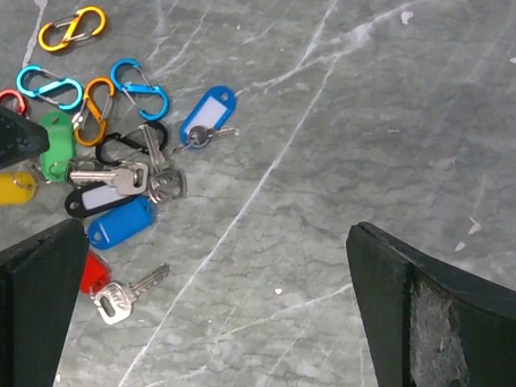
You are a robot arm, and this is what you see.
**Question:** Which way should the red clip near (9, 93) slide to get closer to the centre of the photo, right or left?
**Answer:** right

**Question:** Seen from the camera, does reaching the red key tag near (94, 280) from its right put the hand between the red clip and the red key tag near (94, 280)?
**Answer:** no

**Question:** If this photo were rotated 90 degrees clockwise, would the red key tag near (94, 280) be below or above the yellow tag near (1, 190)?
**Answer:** below

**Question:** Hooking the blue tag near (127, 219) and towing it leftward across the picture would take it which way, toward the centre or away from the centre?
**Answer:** away from the centre

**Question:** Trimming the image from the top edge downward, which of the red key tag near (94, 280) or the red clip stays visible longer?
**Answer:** the red key tag

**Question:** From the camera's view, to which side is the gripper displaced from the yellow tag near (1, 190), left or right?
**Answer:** right

